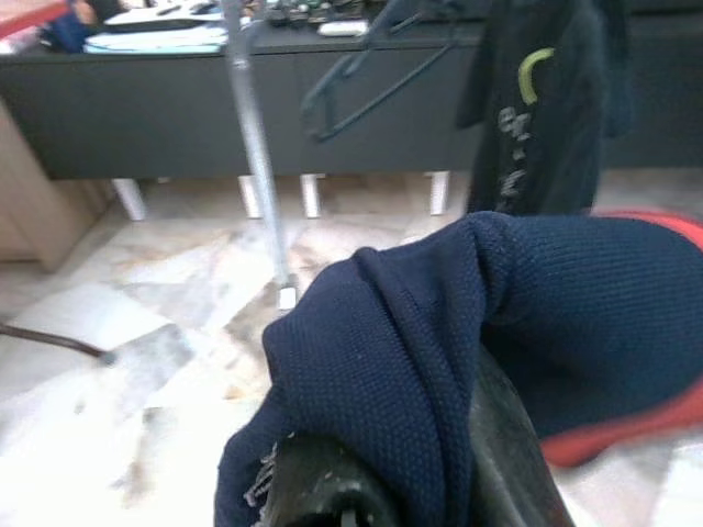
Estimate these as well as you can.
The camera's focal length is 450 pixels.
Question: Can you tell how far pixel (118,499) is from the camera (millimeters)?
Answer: 806 millimeters.

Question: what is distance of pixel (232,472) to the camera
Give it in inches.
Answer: The depth is 3 inches.

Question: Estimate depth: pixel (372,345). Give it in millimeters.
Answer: Approximately 63 millimeters.

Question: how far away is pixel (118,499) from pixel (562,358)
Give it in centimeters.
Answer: Roughly 96 centimeters in a straight line.

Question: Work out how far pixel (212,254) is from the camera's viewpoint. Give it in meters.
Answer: That's 1.31 meters.

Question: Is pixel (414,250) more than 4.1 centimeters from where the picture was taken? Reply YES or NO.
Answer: YES

